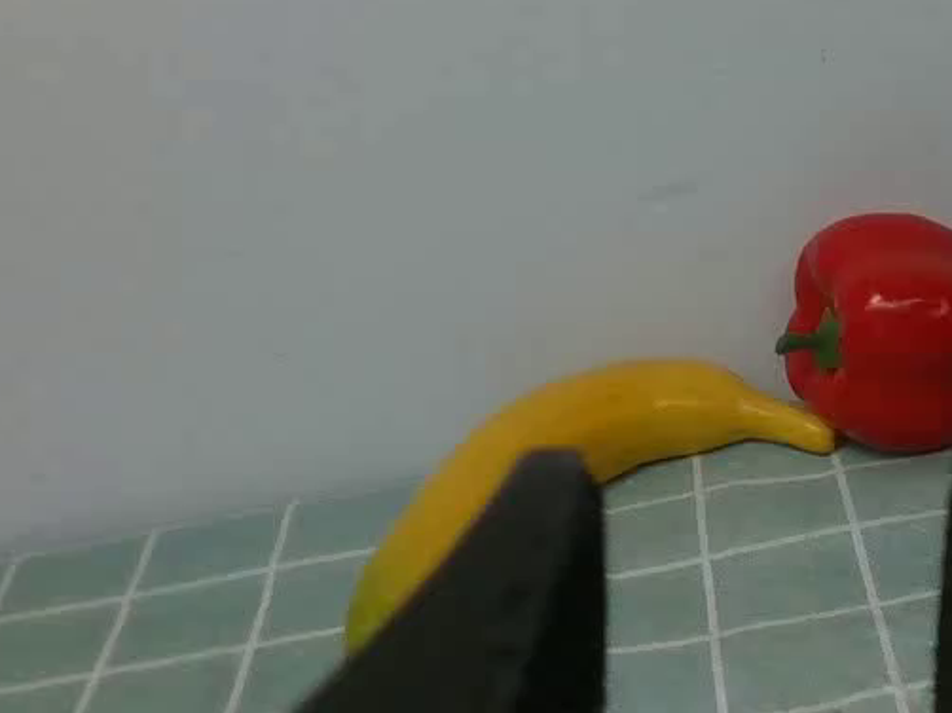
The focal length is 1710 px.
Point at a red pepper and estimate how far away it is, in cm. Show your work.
Pixel: (926, 327)
Edges: (895, 451), (948, 227)
Span in the image = √((948 - 895)² + (451 - 227)²) = 230 px
Real span ≈ 7.9 cm
Distance from the camera = focal length · real span / span in the image = 1710 · 7.9 / 230 = 58.7 cm
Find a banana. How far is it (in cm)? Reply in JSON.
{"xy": [640, 412], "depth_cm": 61.7}
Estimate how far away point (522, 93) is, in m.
0.598
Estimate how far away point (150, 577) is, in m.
0.624
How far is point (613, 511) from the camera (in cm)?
60.1
